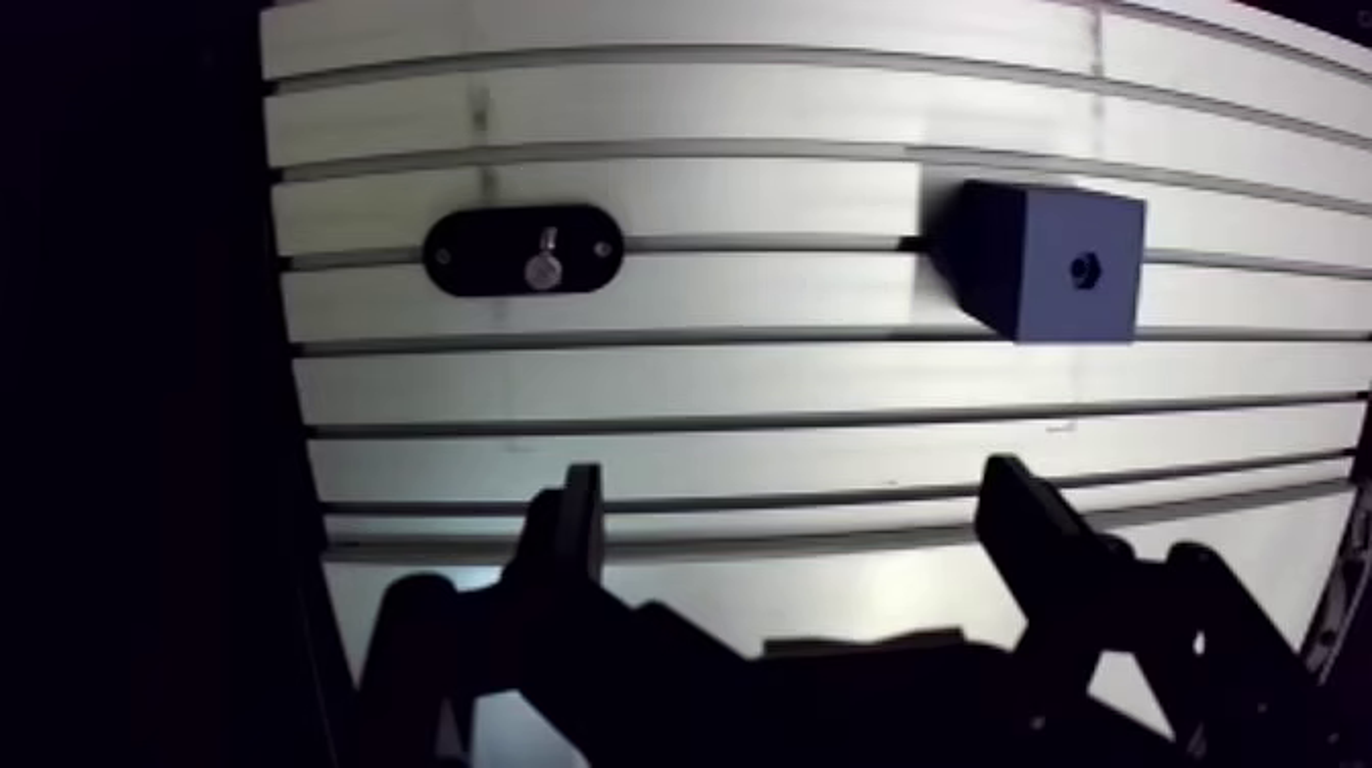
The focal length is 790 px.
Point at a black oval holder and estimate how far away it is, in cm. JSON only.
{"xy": [540, 250], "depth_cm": 39.0}
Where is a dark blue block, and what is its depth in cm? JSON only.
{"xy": [1036, 244], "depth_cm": 33.5}
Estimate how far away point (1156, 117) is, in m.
0.381
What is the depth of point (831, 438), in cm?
44.0
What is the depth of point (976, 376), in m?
0.431
